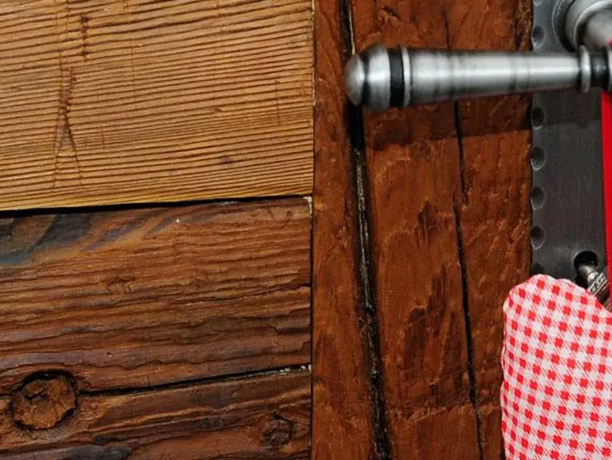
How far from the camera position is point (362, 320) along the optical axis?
0.56 m

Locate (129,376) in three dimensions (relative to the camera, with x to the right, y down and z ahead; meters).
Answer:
(-0.09, 0.07, 0.56)

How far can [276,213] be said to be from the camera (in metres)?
0.54

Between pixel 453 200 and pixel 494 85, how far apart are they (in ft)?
0.29

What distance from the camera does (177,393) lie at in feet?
1.85

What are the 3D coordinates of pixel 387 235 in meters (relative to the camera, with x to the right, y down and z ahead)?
(0.04, 0.00, 0.55)

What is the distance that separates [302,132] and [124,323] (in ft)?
0.42

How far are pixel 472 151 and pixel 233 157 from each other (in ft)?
0.38

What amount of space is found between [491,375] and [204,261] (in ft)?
0.52

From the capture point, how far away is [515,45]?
537 mm

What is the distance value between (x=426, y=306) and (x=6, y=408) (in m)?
0.22

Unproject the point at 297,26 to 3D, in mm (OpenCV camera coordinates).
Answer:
(-4, -94, 526)

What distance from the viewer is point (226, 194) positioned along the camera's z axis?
0.54m

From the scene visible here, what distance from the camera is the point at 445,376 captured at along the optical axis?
57cm

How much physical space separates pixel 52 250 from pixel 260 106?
123 mm

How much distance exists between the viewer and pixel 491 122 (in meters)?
0.55

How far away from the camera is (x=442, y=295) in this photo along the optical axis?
56 centimetres

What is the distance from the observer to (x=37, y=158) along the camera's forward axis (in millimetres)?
526
